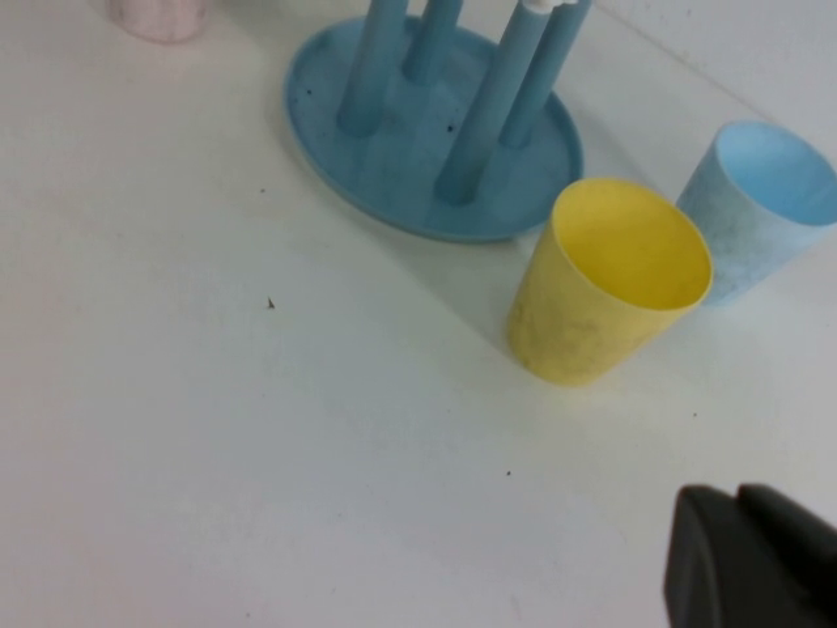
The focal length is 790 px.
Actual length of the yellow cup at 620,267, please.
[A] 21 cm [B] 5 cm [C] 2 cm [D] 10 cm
D
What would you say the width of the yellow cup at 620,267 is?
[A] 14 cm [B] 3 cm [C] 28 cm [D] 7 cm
D
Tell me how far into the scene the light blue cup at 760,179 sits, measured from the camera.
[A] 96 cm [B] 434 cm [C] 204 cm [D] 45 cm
D
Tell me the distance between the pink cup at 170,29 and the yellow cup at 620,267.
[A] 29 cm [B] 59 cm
A
